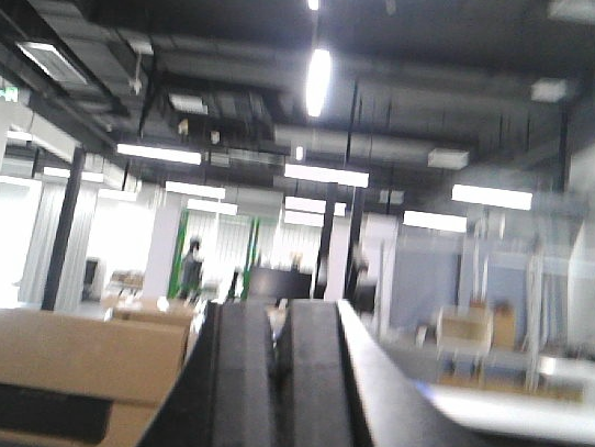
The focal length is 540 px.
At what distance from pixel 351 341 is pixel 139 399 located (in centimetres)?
91.8

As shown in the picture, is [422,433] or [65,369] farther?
[65,369]

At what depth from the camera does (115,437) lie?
36.30 inches

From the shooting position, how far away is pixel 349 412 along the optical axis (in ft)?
0.275

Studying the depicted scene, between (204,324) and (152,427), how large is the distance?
0.025 m

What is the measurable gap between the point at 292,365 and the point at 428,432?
0.91 inches

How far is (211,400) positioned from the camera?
0.266ft

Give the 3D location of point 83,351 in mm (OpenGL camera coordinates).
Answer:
(-369, -222, -945)

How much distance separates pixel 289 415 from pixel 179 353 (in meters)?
0.903

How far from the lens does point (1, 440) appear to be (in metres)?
0.903

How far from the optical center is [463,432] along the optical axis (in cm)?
7.6

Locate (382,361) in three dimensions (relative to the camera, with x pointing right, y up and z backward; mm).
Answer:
(14, -23, -92)

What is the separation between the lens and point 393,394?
0.083m

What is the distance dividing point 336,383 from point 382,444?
0.018 m

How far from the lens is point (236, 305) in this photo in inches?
3.99

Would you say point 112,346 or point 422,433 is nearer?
point 422,433

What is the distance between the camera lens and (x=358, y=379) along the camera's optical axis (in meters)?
0.085

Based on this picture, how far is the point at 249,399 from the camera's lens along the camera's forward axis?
0.268ft

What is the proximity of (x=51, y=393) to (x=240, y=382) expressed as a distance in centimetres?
98.3

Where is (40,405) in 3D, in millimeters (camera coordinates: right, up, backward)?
(-438, -309, -932)
